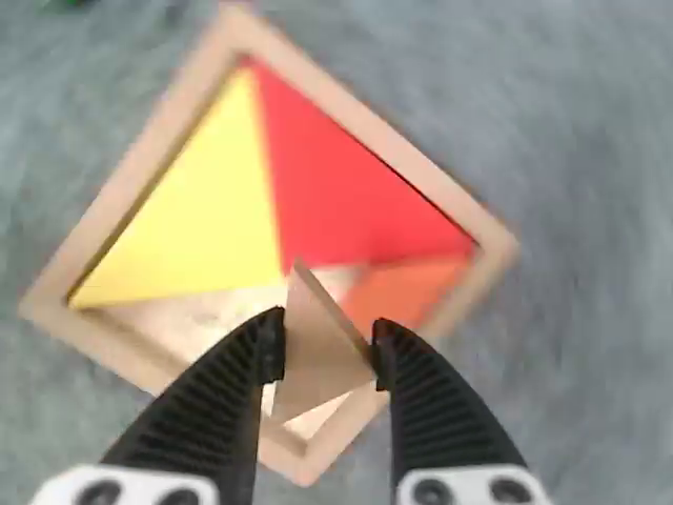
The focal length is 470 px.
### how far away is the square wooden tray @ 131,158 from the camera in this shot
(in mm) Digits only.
150

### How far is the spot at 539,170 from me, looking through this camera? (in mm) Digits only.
177

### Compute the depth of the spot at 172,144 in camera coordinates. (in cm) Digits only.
15.1

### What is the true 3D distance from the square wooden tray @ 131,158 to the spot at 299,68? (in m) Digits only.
0.060

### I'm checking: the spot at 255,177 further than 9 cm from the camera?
yes

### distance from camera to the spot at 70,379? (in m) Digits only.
0.173

